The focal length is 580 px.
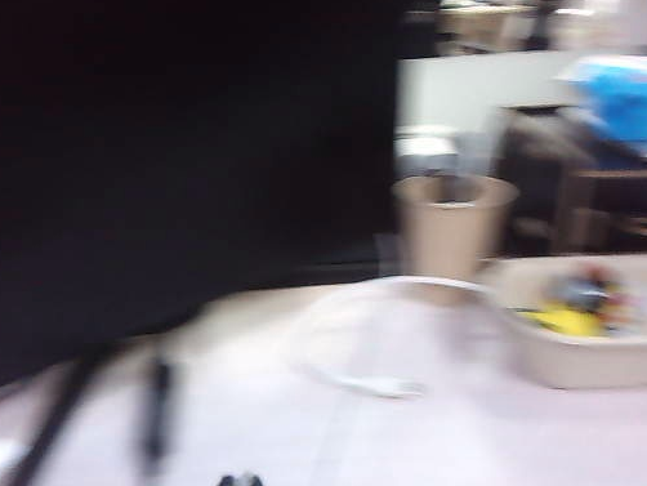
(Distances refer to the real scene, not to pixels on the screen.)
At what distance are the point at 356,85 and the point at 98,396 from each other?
28.7cm

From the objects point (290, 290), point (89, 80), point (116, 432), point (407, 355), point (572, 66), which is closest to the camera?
point (89, 80)

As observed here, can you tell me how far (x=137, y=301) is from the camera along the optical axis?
38.8cm

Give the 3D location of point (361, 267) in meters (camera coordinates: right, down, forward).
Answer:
(0.035, 0.022, 0.533)

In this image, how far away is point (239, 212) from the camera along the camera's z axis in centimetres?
41.5

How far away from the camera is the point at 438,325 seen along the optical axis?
457 mm

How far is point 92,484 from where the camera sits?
0.322m

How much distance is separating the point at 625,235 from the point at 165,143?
0.338m

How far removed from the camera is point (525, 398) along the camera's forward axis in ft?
1.227

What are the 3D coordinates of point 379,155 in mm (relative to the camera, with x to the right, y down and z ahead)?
(46, -71, 482)

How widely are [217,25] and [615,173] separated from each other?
0.961 feet

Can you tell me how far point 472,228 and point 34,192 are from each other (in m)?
0.305

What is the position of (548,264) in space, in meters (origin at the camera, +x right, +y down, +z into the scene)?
(0.165, 0.016, 0.437)

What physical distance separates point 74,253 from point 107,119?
82mm

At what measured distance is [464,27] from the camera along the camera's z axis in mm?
614

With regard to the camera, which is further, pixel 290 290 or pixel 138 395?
pixel 290 290

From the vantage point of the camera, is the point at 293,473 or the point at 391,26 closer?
the point at 293,473

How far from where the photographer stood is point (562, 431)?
346mm

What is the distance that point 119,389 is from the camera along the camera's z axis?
1.313 ft

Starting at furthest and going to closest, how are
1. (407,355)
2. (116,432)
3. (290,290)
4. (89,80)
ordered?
(290,290)
(407,355)
(116,432)
(89,80)

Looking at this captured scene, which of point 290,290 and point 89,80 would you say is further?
point 290,290

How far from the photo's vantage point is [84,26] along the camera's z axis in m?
0.303

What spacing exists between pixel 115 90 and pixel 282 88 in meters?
0.116
